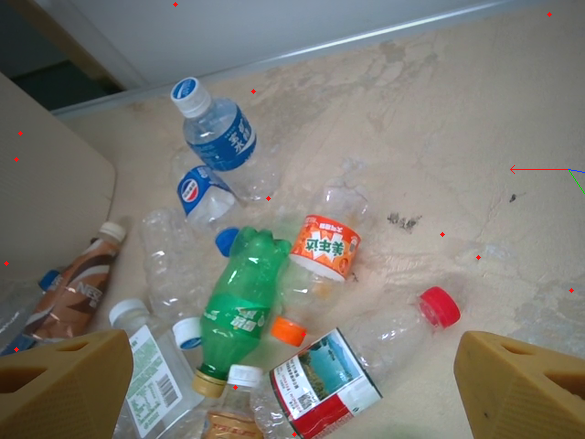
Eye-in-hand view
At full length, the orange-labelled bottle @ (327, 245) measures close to 0.156 m.
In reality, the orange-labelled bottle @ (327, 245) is 0.057 m wide.
